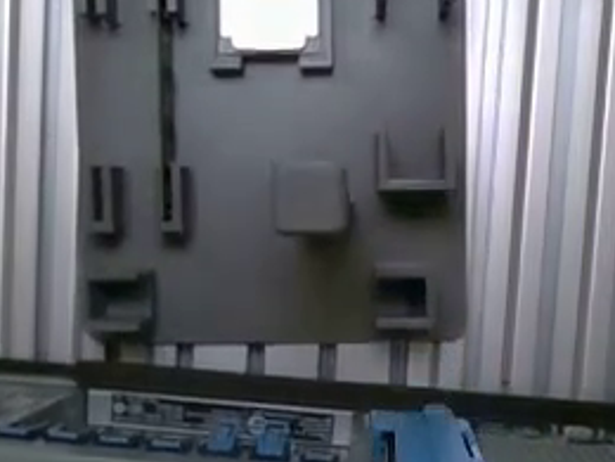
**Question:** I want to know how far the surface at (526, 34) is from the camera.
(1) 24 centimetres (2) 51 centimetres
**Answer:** (2) 51 centimetres

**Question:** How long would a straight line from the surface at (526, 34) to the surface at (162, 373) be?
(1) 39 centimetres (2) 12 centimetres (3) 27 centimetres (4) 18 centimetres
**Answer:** (3) 27 centimetres

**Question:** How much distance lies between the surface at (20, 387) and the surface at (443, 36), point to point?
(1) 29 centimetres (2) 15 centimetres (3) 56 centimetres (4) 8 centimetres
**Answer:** (1) 29 centimetres

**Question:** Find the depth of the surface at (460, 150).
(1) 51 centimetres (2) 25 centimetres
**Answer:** (1) 51 centimetres

